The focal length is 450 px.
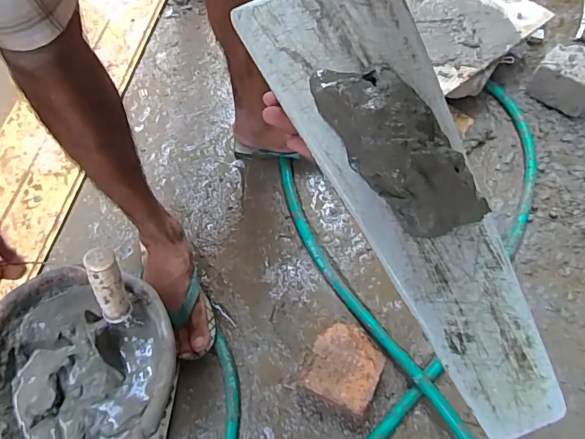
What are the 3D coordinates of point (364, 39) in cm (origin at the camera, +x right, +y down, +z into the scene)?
(4.5, -11.2, 27.9)

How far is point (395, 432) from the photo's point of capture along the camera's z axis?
0.625m

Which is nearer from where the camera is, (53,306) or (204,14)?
(53,306)

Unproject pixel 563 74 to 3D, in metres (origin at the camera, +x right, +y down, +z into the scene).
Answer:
(0.517, -0.277, 0.864)

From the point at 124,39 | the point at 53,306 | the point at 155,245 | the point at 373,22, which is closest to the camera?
the point at 373,22

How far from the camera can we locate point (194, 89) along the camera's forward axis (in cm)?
94.9

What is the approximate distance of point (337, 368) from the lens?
2.057 ft

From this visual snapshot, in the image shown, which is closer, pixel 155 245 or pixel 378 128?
pixel 378 128

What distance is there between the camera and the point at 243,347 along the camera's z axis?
68.3 centimetres

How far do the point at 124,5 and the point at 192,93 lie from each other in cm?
31.9

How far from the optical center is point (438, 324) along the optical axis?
0.249 metres

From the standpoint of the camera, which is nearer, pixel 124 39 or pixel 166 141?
pixel 166 141

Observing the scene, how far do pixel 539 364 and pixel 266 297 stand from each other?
51.1 cm

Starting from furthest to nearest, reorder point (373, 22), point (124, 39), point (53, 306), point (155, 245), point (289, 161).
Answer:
point (124, 39)
point (289, 161)
point (155, 245)
point (53, 306)
point (373, 22)

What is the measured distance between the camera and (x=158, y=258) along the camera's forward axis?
677 mm

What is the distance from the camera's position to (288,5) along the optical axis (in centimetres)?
28.3

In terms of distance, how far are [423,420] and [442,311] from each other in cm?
46.1

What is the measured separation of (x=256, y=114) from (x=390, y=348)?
0.424m

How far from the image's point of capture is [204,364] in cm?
66.6

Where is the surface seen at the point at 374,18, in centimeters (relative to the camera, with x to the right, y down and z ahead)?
(5.1, -12.6, 28.1)

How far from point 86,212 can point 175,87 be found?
0.333m

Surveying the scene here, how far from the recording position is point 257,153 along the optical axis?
0.850 meters

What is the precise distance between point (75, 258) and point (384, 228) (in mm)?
664
